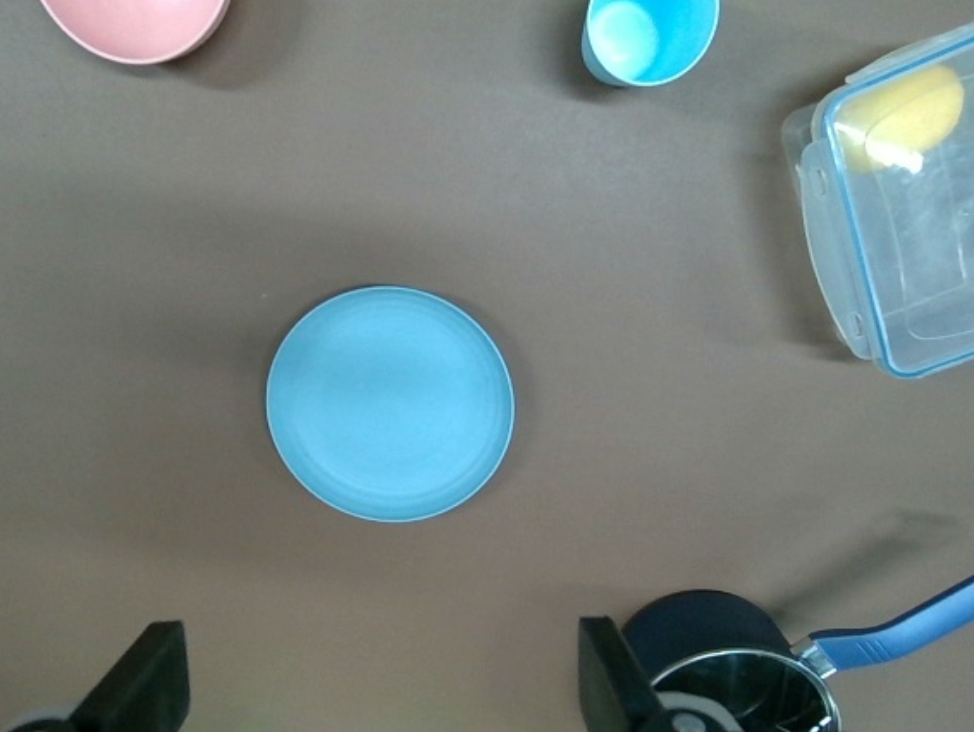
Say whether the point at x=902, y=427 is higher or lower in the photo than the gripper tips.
In the photo, the point at x=902, y=427 appears higher than the gripper tips.

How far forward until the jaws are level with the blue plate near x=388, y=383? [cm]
Around 38.7 cm forward.

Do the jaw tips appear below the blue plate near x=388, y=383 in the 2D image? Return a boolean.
True.

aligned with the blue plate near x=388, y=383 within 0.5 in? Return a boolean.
False

